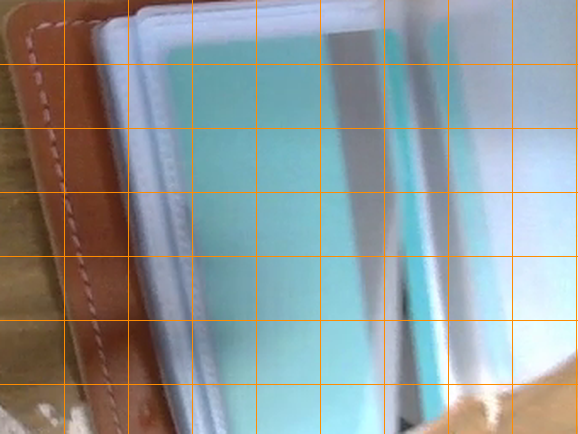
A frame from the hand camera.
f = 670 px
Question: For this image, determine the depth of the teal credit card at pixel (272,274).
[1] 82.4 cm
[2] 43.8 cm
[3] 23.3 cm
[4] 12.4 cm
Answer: 4

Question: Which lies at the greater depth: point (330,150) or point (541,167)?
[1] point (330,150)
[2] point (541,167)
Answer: 2

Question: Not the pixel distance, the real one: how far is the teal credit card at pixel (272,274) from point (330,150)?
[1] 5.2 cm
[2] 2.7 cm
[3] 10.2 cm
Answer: 2

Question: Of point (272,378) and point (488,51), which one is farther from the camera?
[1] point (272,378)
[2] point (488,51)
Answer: 2

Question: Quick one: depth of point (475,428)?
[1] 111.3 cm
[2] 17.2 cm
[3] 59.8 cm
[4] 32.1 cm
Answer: 2

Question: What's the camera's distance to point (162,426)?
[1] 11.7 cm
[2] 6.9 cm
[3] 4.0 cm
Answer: 1

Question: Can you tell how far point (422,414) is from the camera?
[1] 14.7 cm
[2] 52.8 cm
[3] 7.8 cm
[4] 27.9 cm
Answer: 1

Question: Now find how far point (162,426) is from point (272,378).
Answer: 2.2 cm

